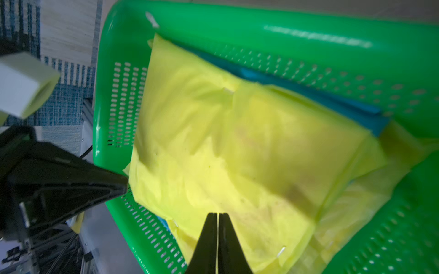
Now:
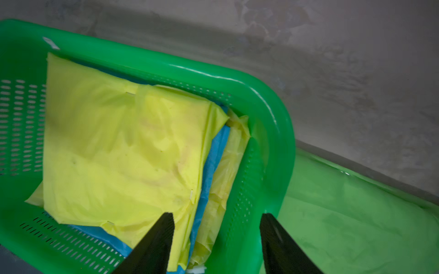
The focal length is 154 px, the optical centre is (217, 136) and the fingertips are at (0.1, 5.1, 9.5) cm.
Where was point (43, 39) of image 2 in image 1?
[145, 15]
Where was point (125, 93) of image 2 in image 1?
[223, 88]
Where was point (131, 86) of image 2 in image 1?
[232, 81]
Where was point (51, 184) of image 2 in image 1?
[135, 165]
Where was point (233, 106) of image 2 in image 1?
[407, 117]
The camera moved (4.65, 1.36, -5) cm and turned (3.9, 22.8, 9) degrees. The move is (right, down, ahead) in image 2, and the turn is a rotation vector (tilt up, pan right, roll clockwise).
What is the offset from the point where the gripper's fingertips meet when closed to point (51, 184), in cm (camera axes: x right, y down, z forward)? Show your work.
Same point in image 1: (135, 165)
Lens distortion: small
Without the rotation = (135, 165) rotated by (-3.9, -22.8, -9) degrees = (35, 214)
Parallax in y = 214 − 184 = 30 px
Pixels from centre = 214 − 136 = 78 px
Depth = (focal length × move down − pixels from centre × move ahead) ÷ parallax = (154 × 1.36 − 78 × (-5)) ÷ 30 = (209.44 − (-390)) ÷ 30 = 599.44 ÷ 30 = 20.0 cm
Right of the camera ≈ -21.5 cm
Down from the camera ≈ 5.9 cm
Offset = (right, down, depth) − fingertips = (-21.5, 5.9, 20.0) − (0.1, 5.1, 9.5) = (-21.6, 0.8, 10.5) cm
Is that point where the fingertips would close? no
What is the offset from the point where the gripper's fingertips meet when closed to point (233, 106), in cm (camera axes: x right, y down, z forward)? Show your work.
Same point in image 1: (407, 117)
Lens distortion: small
Without the rotation = (407, 117) rotated by (-3.9, -22.8, -9) degrees = (296, 115)
Parallax in x = 296 − 233 = 63 px
Pixels from centre = 296 − 217 = 79 px
Depth = (focal length × move right − pixels from centre × move ahead) ÷ parallax = (154 × 4.65 − 79 × (-5)) ÷ 63 = (716.1 − (-395)) ÷ 63 = 1111.1 ÷ 63 = 17.6 cm
Right of the camera ≈ 1.9 cm
Down from the camera ≈ -3.2 cm
Offset = (right, down, depth) − fingertips = (1.9, -3.2, 17.6) − (0.1, 5.1, 9.5) = (1.8, -8.3, 8.1) cm
Is that point where the fingertips would close? no
